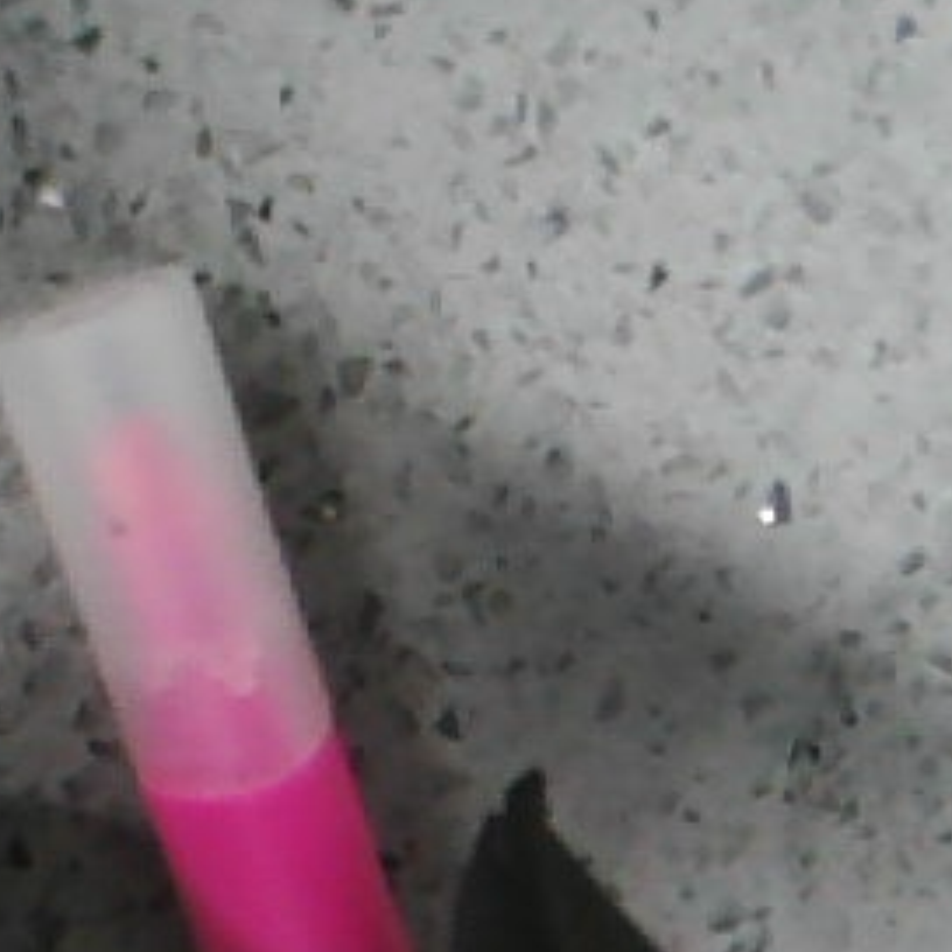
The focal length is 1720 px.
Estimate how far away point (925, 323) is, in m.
0.151
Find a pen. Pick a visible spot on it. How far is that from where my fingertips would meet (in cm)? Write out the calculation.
Where the fingertips would meet: pixel (220, 935), depth ~ 11.6 cm
Pen: pixel (243, 883), depth ~ 12.3 cm
Ahead = object depth - fingertip depth = 12.3 - 11.6 = 0.7 cm
Right of the fingertips ~ 0.2 cm
Down from the fingertips ~ -0.2 cm
Distance = sqrt(ahead**2 + right**2 + down**2) = sqrt(0.7**2 + 0.2**2 + (-0.2)**2) = 0.8 cm
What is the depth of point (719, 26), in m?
0.140
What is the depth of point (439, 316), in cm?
13.6
